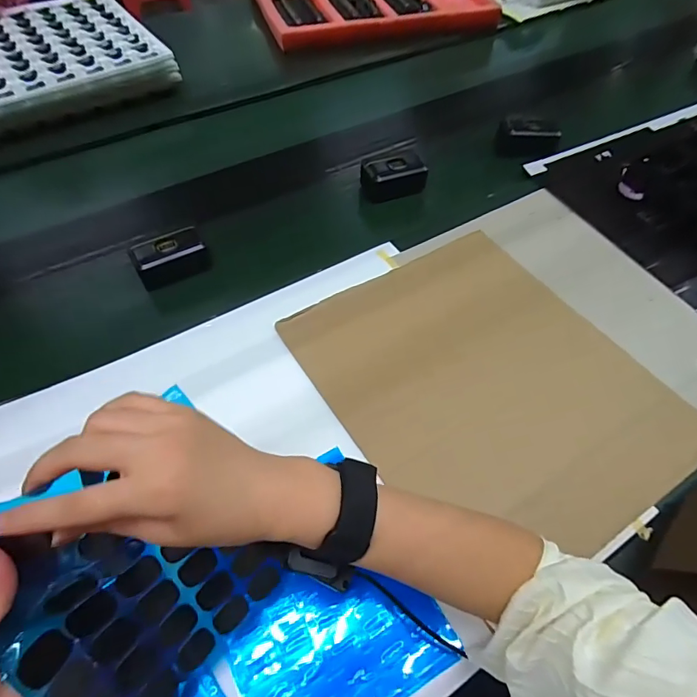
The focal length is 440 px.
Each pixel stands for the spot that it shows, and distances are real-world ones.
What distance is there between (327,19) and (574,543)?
0.977 metres

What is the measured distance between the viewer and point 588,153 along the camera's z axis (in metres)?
0.705

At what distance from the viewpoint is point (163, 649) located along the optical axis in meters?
0.258

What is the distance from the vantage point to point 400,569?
0.282m

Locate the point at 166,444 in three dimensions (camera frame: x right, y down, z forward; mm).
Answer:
(-87, 46, 206)

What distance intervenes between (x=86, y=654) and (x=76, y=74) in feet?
2.609

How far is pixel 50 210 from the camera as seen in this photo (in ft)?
2.867

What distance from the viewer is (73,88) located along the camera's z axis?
68.0 centimetres

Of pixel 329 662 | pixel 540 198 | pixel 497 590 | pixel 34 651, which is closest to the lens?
pixel 34 651

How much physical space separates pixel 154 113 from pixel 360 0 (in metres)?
0.483

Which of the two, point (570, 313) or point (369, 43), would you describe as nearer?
point (570, 313)

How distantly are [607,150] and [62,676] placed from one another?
872 mm

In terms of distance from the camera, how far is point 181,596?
267 mm

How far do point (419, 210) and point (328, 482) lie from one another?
0.487 m

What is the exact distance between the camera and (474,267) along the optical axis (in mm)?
527

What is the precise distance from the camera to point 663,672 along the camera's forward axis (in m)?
0.189

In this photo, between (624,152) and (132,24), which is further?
(132,24)

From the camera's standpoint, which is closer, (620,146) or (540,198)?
(540,198)

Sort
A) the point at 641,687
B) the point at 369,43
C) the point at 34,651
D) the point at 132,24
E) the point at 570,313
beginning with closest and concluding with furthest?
1. the point at 641,687
2. the point at 34,651
3. the point at 570,313
4. the point at 132,24
5. the point at 369,43

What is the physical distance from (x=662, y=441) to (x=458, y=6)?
0.971 m

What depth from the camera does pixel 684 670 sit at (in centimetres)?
18.7

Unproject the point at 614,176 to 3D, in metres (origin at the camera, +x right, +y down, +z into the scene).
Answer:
(0.393, -0.252, 0.669)

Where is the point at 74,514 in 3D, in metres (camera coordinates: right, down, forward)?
(-0.119, 0.073, 0.187)
